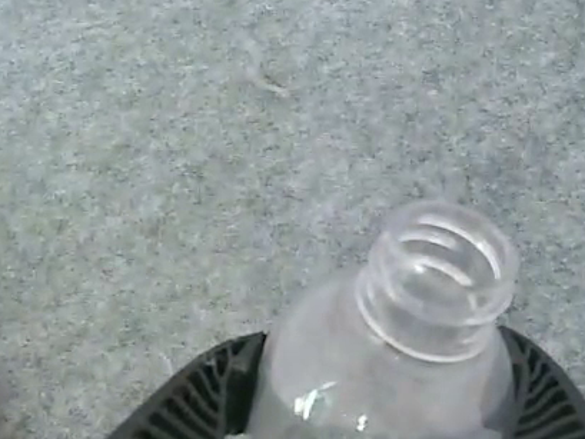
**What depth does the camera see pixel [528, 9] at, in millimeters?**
The distance from the camera to pixel [528, 9] is 315 mm.

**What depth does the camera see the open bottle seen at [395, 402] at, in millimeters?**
The distance from the camera to the open bottle seen at [395, 402] is 111 mm.

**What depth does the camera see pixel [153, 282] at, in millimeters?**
The distance from the camera to pixel [153, 282] is 284 mm.

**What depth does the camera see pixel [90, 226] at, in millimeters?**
The distance from the camera to pixel [90, 226] is 305 mm.

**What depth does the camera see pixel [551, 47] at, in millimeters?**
The distance from the camera to pixel [551, 47] is 302 mm.

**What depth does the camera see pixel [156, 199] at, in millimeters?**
The distance from the camera to pixel [156, 199] is 305 mm.

